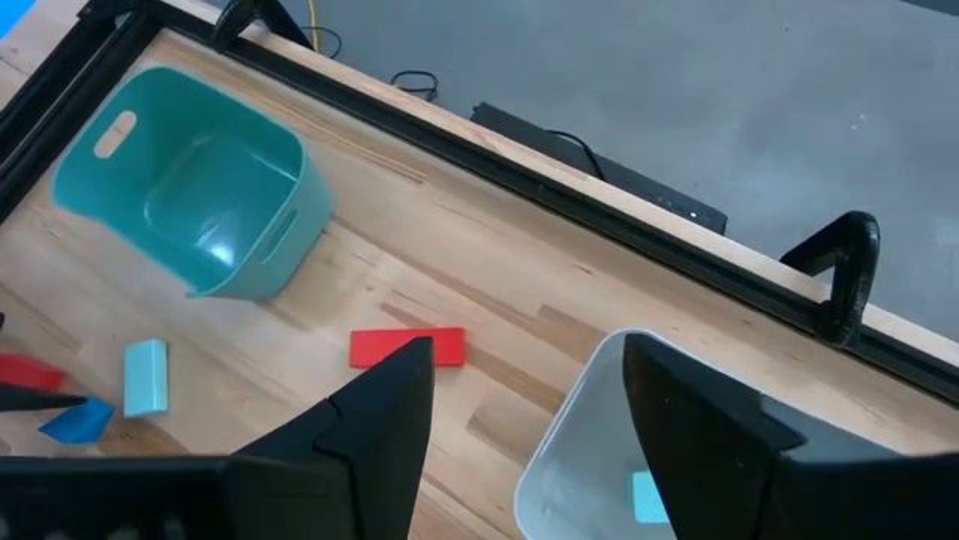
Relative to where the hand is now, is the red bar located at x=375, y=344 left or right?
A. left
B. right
A
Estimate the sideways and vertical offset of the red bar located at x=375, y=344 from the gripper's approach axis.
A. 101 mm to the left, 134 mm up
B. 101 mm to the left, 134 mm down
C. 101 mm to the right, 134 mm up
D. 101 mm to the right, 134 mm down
B
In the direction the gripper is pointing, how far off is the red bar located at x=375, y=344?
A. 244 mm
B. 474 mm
A
